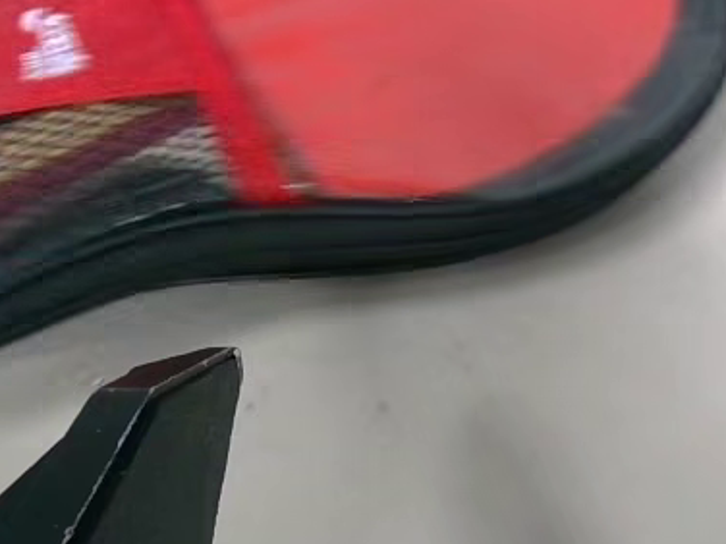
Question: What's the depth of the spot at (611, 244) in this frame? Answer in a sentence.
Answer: The spot at (611, 244) sits about 0.171 meters away.

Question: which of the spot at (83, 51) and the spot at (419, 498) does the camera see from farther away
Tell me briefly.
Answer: Looks like the spot at (83, 51).

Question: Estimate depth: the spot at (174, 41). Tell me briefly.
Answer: Depth: 0.190 meters.

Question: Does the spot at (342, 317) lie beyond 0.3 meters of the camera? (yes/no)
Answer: no

